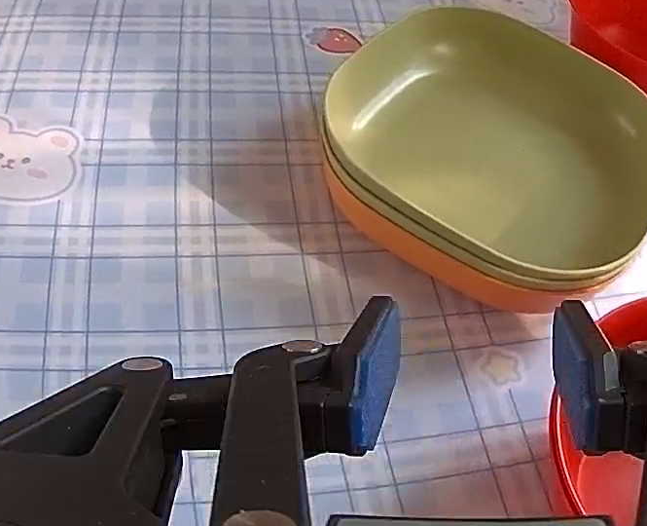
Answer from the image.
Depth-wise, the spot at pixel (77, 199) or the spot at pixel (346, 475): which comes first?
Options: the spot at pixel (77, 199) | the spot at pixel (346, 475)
the spot at pixel (346, 475)
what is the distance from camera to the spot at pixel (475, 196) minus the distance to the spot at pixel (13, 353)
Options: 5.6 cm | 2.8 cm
5.6 cm
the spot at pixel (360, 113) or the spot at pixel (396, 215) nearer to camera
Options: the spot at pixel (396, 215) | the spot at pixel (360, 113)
the spot at pixel (396, 215)
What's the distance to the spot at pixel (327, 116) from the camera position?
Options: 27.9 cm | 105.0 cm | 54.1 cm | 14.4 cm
27.9 cm
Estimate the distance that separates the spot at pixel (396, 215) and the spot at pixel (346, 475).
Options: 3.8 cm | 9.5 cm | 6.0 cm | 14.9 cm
9.5 cm
